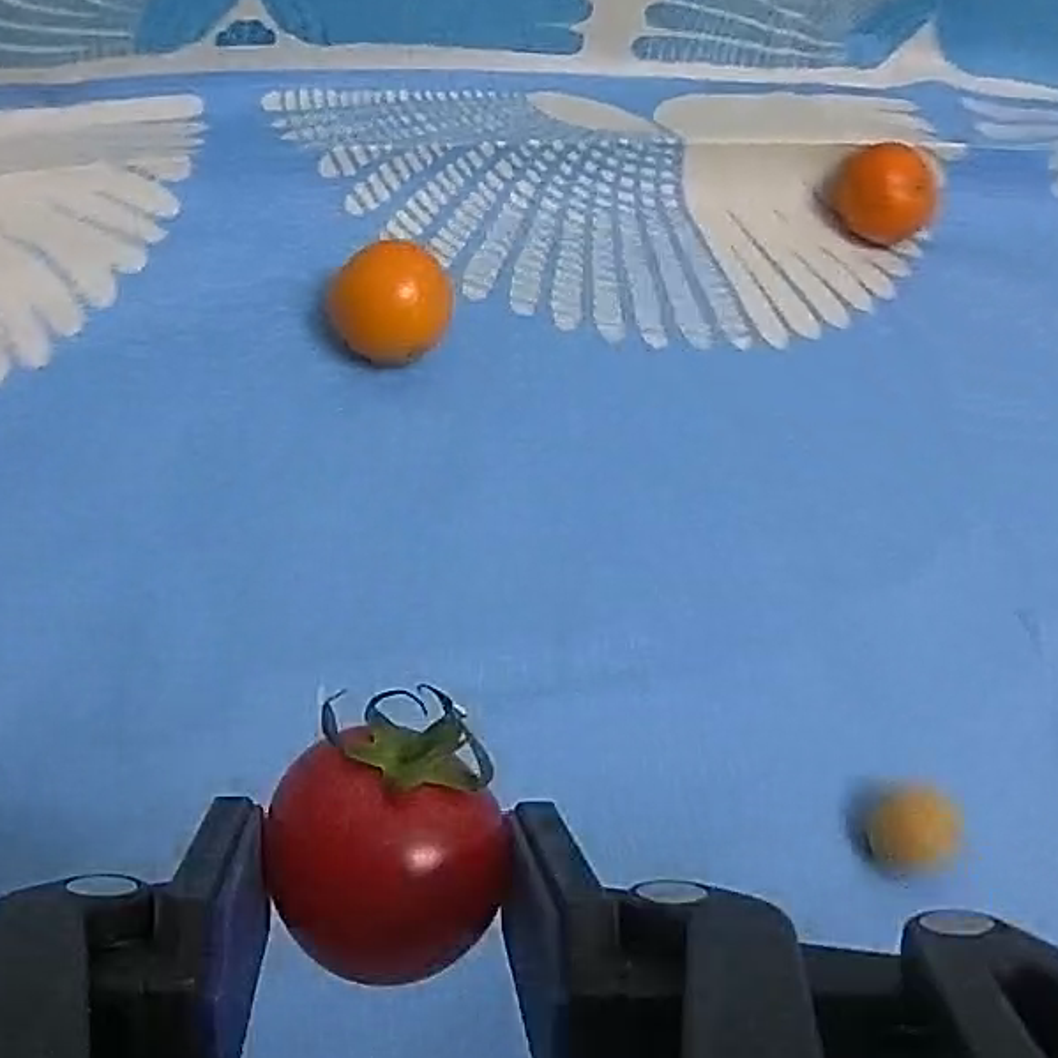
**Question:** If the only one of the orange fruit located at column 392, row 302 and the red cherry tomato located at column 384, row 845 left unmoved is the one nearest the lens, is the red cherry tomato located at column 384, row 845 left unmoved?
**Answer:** yes

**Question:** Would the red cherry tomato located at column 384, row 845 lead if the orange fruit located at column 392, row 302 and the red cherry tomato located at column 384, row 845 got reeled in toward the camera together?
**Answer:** yes

